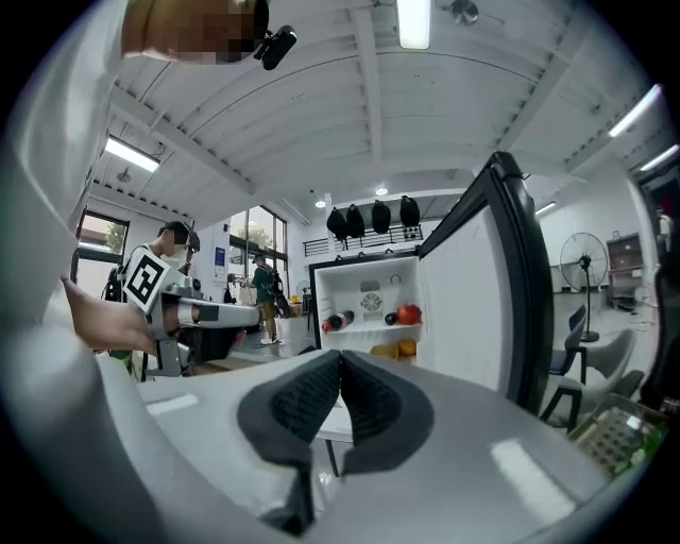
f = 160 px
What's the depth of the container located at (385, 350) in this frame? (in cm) Close to 67.8 centimetres.
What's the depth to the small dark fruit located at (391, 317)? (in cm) Somewhere near 57.5 centimetres.
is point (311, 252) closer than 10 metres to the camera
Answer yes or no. Yes.
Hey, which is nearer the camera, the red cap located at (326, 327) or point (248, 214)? The red cap located at (326, 327), it seems.
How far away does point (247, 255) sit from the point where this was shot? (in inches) About 180.2 inches from the camera.
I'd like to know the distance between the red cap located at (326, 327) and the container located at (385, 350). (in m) Just about 0.339 metres.
